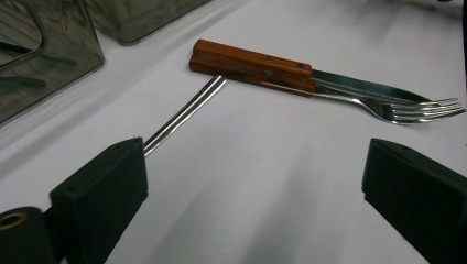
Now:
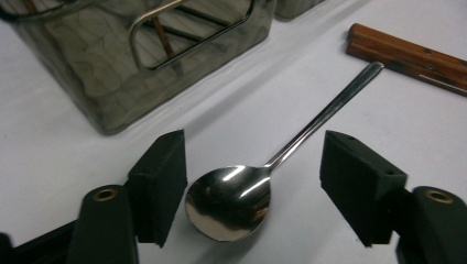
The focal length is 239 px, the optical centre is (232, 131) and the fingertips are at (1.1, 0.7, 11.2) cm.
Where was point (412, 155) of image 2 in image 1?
[247, 167]
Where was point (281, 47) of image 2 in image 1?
[119, 74]
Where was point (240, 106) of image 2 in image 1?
[52, 147]
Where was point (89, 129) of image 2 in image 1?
out of view
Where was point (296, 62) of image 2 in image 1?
[133, 87]
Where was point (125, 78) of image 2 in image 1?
out of view
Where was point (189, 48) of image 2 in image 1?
out of view
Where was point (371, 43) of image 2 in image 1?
[213, 57]
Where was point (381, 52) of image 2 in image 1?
[222, 64]
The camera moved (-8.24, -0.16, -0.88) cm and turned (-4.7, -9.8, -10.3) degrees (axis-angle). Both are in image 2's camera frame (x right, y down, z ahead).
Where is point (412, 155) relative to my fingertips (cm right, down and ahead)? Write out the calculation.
Match in image 1: (247, 167)
Lens distortion: small
With the camera's turn undone = (247, 167) rotated by (4.7, 9.8, 10.3) degrees = (283, 154)
Shift in x = 283 - 412 = -129 px
Pixels from centre = 283 - 232 = 51 px
Depth = (focal length * move right - pixels from centre * move ahead) / shift = (239 * (-8.24) - 51 * (-0.88)) / (-129) = (-1969.36 - (-44.88)) / (-129) = -1924.48 / (-129) = 14.9 cm
Right of the camera = (x - centre x) * depth / focal length = (412 - 232) * 14.9 / 239 = 11.2 cm
Down from the camera = (y - centre y) * depth / focal length = (155 - 131) * 14.9 / 239 = 1.5 cm
From the fingertips = (right, down, depth) - fingertips = (11.2, 1.5, 14.9) - (1.1, 0.7, 11.2) = (10.1, 0.8, 3.7) cm
If I closed now, would that point be between the fingertips? no
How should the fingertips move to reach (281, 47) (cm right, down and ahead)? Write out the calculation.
Match in image 1: (119, 74)
Lens distortion: small
With the camera's turn undone = (119, 74) rotated by (4.7, 9.8, 10.3) degrees = (176, 42)
Shift in x = 176 - 281 = -105 px
Pixels from centre = 176 - 232 = -56 px
Depth = (focal length * move right - pixels from centre * move ahead) / shift = (239 * (-8.24) - (-56) * (-0.88)) / (-105) = (-1969.36 - 49.28) / (-105) = -2018.64 / (-105) = 19.2 cm
Right of the camera = (x - centre x) * depth / focal length = (281 - 232) * 19.2 / 239 = 3.9 cm
Down from the camera = (y - centre y) * depth / focal length = (47 - 131) * 19.2 / 239 = -6.7 cm
From the fingertips = (right, down, depth) - fingertips = (3.9, -6.7, 19.2) - (1.1, 0.7, 11.2) = (2.8, -7.4, 8.0) cm
If I closed now, would that point be between the fingertips? no
